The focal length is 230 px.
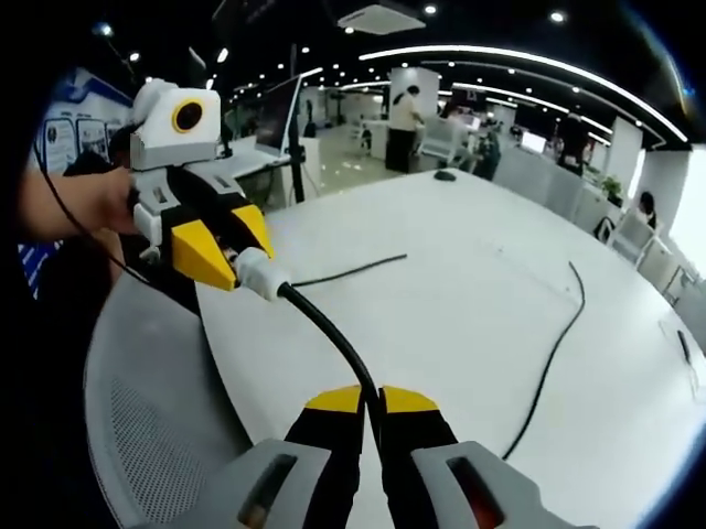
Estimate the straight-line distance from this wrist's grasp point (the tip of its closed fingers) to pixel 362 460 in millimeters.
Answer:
148

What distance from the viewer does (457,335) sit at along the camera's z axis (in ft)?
1.035

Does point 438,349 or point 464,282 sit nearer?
point 438,349

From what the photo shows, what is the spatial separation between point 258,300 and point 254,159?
0.474 m

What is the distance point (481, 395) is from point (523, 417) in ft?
0.241

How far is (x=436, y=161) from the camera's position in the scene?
2.829 meters

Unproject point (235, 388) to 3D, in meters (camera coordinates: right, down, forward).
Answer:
(-0.165, 0.149, 0.243)

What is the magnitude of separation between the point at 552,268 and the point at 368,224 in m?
0.487

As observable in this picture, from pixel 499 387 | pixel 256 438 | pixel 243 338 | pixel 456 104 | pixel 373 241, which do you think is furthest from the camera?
pixel 456 104

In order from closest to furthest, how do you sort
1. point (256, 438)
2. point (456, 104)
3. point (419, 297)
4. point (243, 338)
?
point (256, 438), point (243, 338), point (419, 297), point (456, 104)

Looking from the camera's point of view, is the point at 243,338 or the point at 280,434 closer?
the point at 280,434

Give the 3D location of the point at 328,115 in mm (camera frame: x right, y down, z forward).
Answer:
(-865, -3943, 4790)

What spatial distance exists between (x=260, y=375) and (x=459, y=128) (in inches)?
123.90

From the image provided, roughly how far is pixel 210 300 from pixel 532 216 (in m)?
0.997

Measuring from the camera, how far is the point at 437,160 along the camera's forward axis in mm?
2802

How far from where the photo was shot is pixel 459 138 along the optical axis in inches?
95.85

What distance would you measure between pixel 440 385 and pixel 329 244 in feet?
1.164

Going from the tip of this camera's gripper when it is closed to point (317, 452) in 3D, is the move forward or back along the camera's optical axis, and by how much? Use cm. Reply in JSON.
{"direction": "back", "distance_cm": 7.6}

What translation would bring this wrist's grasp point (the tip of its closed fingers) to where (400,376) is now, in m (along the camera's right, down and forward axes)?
(0.043, 0.066, 0.143)

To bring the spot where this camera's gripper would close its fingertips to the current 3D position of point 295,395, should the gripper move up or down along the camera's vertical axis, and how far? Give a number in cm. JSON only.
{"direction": "down", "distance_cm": 8.5}

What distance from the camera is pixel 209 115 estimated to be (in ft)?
0.416

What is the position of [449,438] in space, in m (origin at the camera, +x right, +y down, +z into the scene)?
(0.028, 0.054, 0.058)

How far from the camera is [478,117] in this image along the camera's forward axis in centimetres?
267.9

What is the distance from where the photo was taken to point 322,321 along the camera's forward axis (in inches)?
4.28

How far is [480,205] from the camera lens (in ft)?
2.287

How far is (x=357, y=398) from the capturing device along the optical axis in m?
0.088

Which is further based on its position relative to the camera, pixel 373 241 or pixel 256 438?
pixel 373 241
